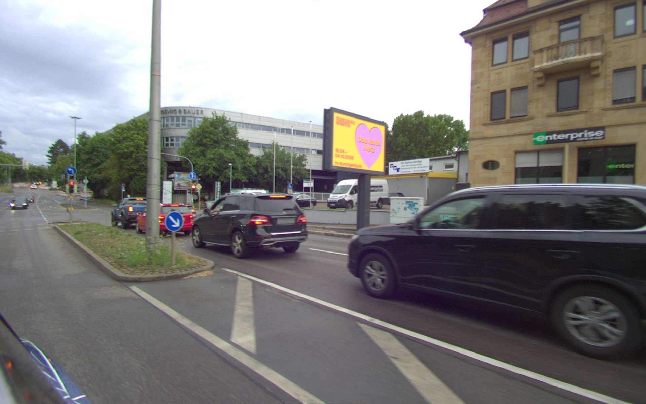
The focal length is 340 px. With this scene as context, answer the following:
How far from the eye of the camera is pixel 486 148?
20562mm

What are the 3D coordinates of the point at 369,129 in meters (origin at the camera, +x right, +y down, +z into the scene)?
(2.81, -3.74, 18.21)

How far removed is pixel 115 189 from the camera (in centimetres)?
6352

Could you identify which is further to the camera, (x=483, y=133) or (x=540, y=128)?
(x=483, y=133)

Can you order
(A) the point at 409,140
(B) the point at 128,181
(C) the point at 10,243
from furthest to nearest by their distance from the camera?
(A) the point at 409,140
(B) the point at 128,181
(C) the point at 10,243

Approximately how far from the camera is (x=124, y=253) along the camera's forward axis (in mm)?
8453

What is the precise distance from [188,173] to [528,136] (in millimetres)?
26452

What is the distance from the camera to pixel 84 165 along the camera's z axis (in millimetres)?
72270

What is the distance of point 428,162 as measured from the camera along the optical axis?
36373 mm

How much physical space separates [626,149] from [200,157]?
50679 millimetres

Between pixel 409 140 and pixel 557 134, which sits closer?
pixel 557 134

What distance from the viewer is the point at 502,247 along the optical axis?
3628mm

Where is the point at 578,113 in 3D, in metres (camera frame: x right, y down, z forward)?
(13.56, -4.42, 17.49)

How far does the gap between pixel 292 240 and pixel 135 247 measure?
4179mm

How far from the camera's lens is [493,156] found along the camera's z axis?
20.3m

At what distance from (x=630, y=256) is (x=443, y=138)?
2599 inches

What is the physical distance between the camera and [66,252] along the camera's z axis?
407 inches

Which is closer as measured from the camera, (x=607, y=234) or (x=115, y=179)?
(x=607, y=234)

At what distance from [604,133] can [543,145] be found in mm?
2684

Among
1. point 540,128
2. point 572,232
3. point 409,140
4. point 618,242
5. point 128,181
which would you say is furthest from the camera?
point 409,140

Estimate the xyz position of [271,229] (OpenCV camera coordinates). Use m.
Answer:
(-1.21, 0.71, 8.69)

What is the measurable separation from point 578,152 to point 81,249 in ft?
74.4

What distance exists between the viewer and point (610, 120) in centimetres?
1662
